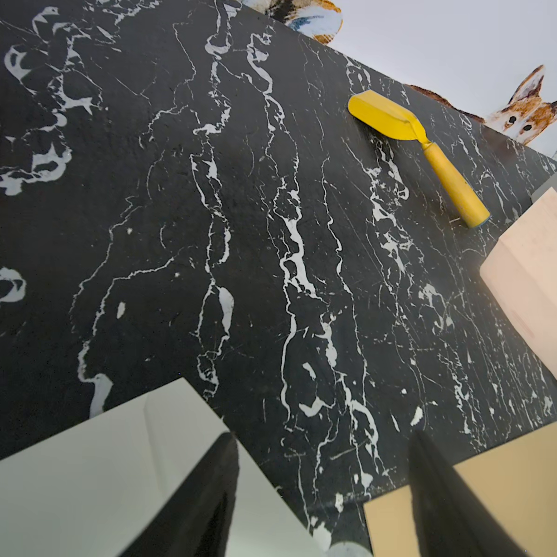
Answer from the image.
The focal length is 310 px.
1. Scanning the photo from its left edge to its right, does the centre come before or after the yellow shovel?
before
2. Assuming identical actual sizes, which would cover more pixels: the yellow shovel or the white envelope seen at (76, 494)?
the white envelope
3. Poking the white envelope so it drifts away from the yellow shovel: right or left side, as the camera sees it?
right
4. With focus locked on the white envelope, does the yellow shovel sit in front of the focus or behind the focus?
behind the focus
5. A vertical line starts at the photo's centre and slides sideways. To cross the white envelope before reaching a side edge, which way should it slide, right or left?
left
